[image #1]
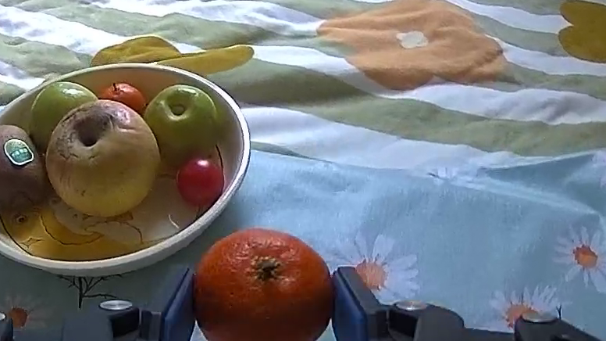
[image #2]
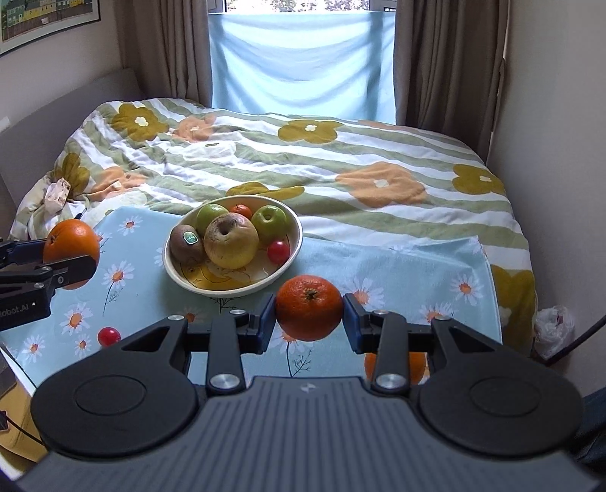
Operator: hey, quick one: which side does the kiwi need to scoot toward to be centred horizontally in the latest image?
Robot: right
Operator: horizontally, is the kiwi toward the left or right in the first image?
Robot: left
